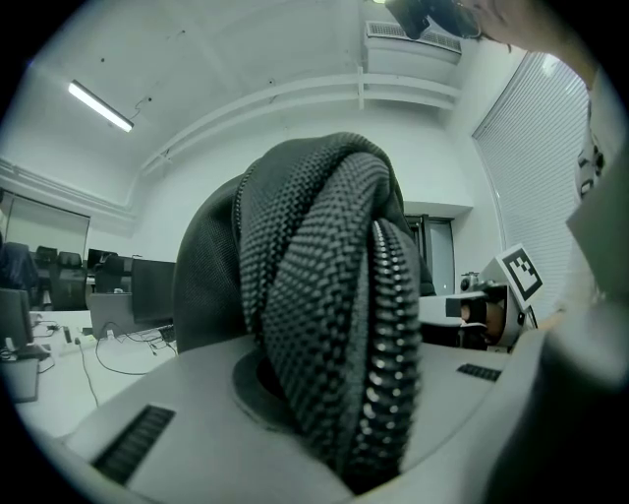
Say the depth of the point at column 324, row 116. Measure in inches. 54.2 in
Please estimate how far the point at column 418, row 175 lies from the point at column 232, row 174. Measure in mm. 1915 mm
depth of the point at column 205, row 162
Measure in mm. 1624 mm
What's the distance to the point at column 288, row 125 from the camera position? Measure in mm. 1439 mm
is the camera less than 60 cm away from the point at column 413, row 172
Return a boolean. False
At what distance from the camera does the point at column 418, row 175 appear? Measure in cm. 109.1 cm
